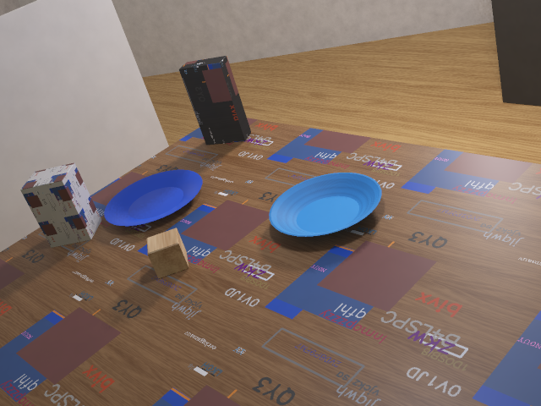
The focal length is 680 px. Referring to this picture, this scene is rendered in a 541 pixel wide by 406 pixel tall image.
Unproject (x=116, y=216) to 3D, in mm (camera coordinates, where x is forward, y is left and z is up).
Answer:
(1177, 266, -23)

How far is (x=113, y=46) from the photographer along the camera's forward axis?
1.60 m

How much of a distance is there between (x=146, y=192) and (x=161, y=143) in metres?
0.53

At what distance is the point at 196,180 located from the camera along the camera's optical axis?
1.20 meters

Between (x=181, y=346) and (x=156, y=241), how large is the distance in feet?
0.65

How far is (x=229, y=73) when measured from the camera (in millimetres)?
1281

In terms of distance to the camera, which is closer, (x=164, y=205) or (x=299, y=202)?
(x=299, y=202)

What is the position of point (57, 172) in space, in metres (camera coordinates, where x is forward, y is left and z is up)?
(1.130, 0.352, 0.050)

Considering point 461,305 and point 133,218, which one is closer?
point 461,305

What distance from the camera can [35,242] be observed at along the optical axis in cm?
120.5

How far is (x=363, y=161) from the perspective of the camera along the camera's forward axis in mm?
1126

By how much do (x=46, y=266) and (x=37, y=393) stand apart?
311 millimetres

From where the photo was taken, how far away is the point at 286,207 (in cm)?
103.8

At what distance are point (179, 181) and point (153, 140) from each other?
0.53m

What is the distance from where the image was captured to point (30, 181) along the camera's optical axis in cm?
113.0

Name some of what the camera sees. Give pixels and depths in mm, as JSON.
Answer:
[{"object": "cube", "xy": [167, 253], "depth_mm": 976}, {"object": "box", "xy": [62, 205], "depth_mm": 1122}, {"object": "plate", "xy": [325, 204], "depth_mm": 1034}]

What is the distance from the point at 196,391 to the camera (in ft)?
2.54

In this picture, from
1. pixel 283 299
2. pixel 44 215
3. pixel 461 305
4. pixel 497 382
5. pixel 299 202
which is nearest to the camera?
pixel 497 382
